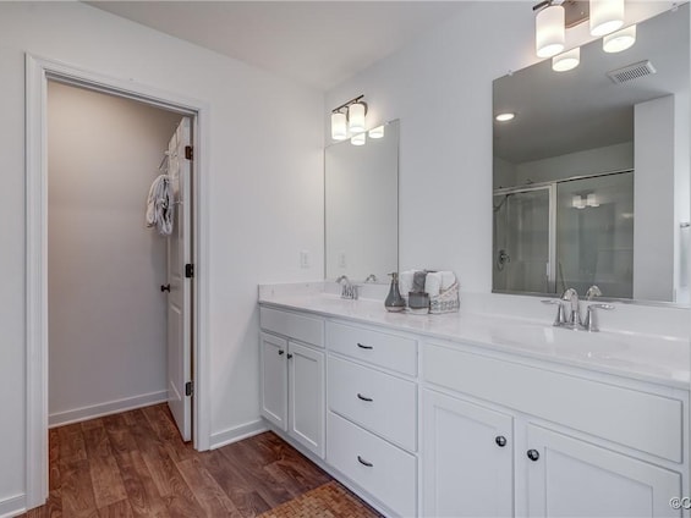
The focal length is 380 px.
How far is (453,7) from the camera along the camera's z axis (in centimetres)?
187

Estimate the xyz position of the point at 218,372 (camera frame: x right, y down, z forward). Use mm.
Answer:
(-765, 682, 2328)

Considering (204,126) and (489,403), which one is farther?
(204,126)

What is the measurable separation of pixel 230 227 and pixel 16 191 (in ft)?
3.24

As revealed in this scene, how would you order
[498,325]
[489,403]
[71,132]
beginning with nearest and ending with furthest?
[489,403]
[498,325]
[71,132]

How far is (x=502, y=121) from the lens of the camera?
1.75 metres

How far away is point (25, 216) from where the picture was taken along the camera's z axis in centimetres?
174

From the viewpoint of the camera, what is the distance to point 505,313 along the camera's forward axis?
1.72 meters

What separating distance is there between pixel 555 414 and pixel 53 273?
3012mm

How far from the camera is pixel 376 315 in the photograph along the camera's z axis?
1786 millimetres

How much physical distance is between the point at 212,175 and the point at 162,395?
1.85 m

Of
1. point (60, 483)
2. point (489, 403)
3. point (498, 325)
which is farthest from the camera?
point (60, 483)

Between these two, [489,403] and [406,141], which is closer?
[489,403]

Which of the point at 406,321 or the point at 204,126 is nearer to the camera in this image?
the point at 406,321

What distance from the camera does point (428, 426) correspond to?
1.42m

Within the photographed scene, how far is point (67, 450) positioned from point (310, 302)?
64.6 inches

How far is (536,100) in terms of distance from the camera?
1.66 meters

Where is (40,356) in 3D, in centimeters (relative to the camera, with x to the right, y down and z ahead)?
(-139, 44, 178)

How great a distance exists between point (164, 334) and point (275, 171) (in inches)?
63.1

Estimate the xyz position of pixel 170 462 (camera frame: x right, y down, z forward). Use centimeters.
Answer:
(-95, 111, 212)

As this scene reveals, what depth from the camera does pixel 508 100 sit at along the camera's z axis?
68.4 inches

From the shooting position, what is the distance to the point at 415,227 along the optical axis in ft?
7.08

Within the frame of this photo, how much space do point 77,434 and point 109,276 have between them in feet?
3.44
